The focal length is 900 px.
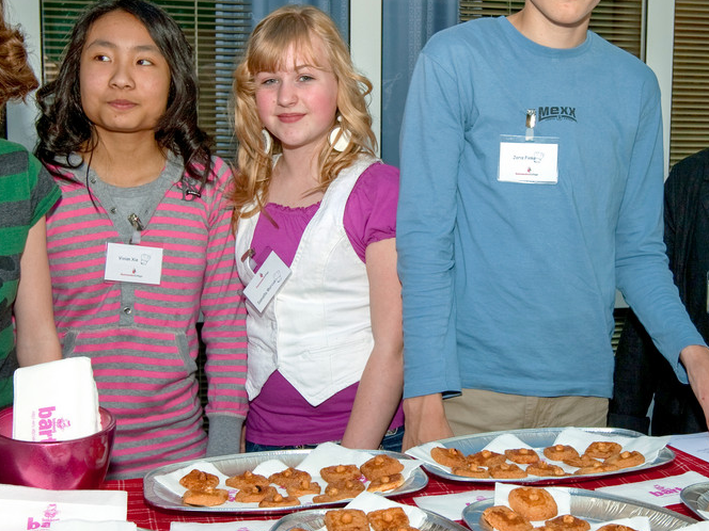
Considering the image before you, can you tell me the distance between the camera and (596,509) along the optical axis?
1.28m

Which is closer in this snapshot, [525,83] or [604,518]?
[604,518]

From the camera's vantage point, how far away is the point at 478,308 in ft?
6.06

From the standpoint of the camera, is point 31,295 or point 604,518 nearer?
point 604,518

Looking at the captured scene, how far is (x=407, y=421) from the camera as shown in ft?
5.74

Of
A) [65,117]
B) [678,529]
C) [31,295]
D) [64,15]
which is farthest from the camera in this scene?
[64,15]

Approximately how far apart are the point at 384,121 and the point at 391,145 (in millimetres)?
101

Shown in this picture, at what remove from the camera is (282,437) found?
78.3 inches

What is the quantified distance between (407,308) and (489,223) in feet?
0.82

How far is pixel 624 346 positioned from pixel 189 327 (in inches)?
43.2

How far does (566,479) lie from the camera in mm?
1408

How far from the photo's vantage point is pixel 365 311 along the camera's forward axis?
198 centimetres

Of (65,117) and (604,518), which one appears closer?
(604,518)

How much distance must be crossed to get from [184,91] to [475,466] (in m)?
1.10

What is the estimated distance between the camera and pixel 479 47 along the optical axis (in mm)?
1801

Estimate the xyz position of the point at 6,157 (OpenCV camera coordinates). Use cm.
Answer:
(-67, -21, 176)

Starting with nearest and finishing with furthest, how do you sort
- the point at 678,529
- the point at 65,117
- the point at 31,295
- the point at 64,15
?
the point at 678,529 < the point at 31,295 < the point at 65,117 < the point at 64,15

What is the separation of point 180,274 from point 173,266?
0.02 m

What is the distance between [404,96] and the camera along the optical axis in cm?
357

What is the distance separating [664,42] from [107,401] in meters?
2.94

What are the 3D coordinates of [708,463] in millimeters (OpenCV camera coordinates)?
(609, 341, 1536)

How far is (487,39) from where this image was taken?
5.96ft

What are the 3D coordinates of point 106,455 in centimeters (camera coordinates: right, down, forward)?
(-36, 28, 134)
